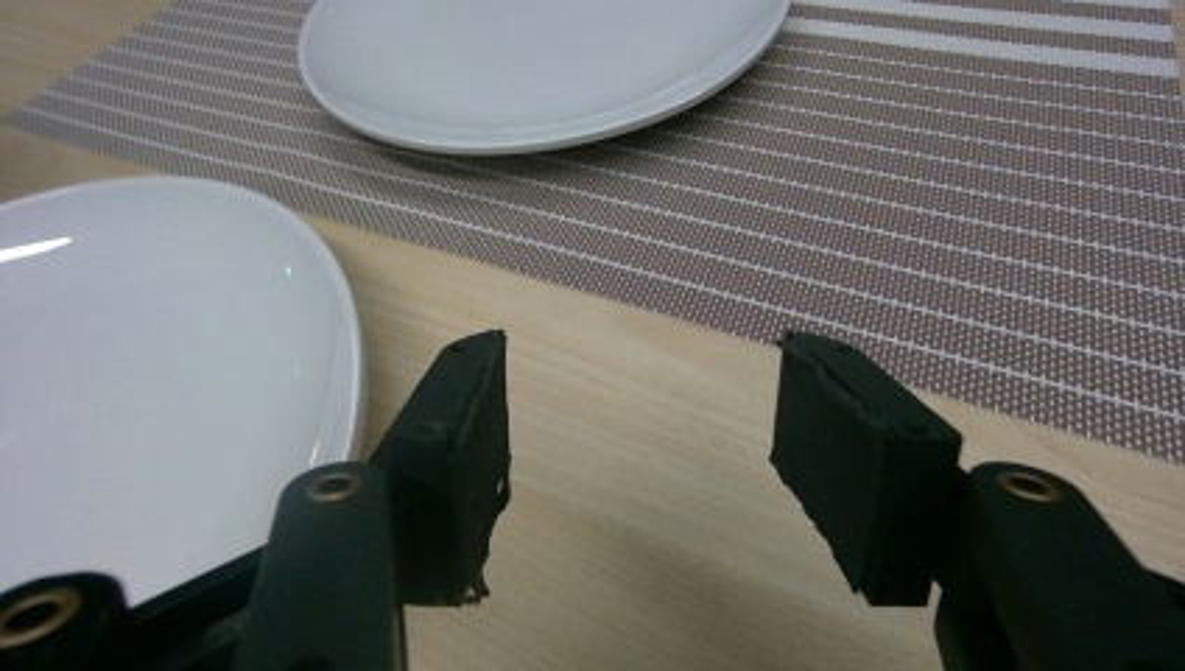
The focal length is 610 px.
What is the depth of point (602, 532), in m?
0.140
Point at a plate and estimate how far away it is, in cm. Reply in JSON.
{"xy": [451, 76], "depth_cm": 24.8}
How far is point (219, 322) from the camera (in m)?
0.183
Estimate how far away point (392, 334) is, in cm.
17.9
